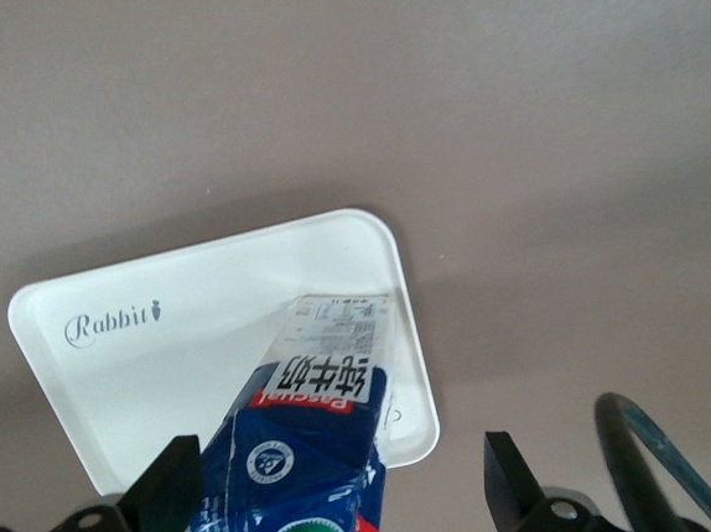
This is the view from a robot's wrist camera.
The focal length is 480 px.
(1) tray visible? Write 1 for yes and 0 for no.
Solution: 1
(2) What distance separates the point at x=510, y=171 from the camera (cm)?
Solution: Its depth is about 32.4 centimeters.
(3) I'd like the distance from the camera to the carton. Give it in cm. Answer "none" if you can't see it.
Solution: I'd say 14.9 centimeters.
